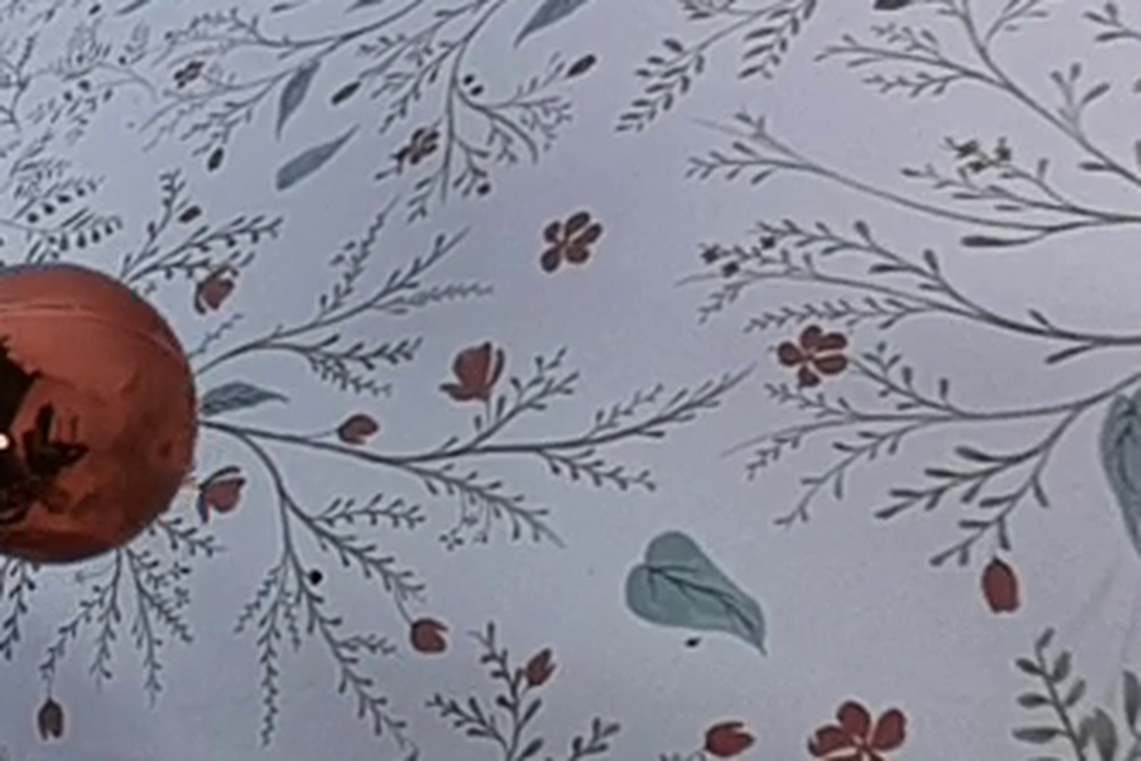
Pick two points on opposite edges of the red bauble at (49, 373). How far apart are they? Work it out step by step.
Actual size ≈ 4.2 cm
Opposite edges: (49, 265), (49, 560)
Apparent size = 560 - 265 = 295 px
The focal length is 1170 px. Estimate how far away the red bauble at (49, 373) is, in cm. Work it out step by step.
Depth = focal length × actual size / apparent size = 1170 × 4.2 / 295 = 16.7 cm
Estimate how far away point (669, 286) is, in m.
0.258
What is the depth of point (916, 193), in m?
0.237
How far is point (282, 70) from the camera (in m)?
0.403
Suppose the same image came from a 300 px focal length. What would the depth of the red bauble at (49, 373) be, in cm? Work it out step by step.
Depth = focal length × actual size / apparent size = 300 × 4.2 / 295 = 4.3 cm
